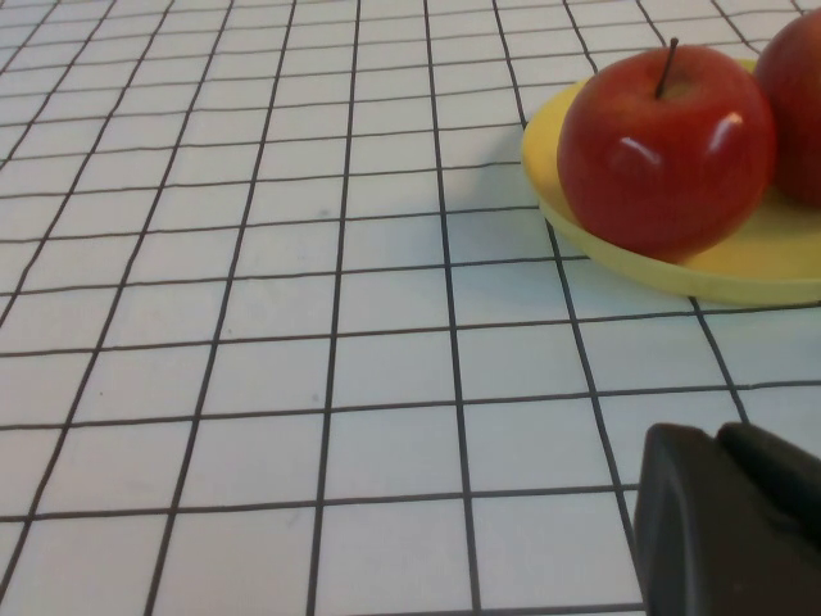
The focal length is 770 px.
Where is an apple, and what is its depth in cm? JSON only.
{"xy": [665, 154], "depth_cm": 28.1}
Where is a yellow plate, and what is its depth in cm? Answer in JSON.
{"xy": [767, 263], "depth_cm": 32.1}
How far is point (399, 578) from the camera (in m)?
0.235
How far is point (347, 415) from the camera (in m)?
0.283
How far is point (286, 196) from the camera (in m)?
0.393
